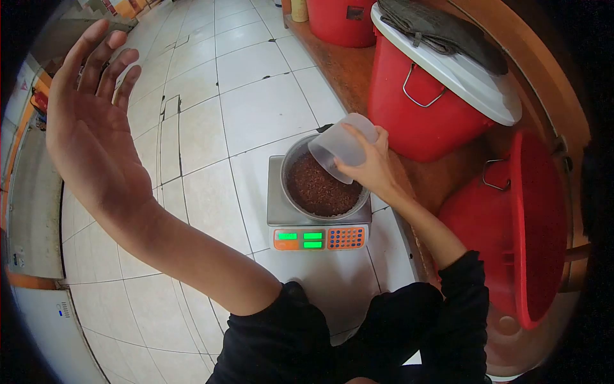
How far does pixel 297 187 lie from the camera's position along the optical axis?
544 mm

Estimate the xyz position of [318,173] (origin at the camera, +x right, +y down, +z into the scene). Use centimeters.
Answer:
(6.5, -5.0, 55.2)

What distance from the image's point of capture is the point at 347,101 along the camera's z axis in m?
0.73

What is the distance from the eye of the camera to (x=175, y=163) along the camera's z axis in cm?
80.0

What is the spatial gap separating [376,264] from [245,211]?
0.53 m

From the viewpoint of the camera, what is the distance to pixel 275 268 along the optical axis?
665mm

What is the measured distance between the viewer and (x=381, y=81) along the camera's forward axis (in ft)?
1.58

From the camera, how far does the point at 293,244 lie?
2.062 ft

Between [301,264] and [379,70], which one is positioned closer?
[379,70]

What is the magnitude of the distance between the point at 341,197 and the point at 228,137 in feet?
1.85

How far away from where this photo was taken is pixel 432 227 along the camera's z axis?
0.888 ft

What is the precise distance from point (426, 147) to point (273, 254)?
2.066 ft

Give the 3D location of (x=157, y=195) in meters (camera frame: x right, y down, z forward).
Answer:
(-0.648, 0.019, 0.758)

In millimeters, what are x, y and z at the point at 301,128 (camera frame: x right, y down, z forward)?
(23, -263, 805)

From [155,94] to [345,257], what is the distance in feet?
4.65

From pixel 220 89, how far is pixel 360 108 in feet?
2.38

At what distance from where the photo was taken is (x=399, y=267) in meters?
0.63

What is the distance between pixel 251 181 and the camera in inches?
29.41

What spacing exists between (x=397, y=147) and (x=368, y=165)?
0.37m

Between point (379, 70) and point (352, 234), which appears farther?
point (352, 234)
